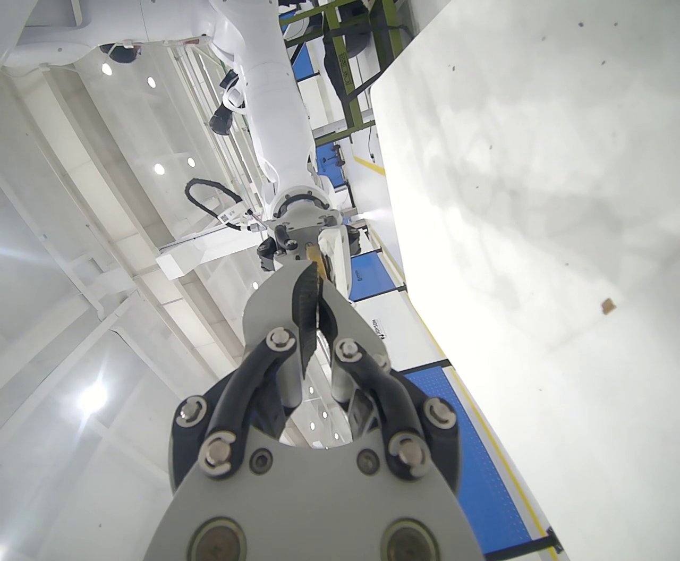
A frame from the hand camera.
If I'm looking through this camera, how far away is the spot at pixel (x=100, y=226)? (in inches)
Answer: Around 114.5 in.
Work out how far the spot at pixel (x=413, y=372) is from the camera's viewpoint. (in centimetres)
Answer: Around 255.9 cm.
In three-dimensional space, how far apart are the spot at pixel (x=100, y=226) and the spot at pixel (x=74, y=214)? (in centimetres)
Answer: Around 29.3 cm.
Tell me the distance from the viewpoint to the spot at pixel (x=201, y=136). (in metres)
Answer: Around 4.472 m.
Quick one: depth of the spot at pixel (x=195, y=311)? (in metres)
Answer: Around 3.711 m.
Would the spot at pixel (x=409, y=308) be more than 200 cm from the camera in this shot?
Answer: Yes.
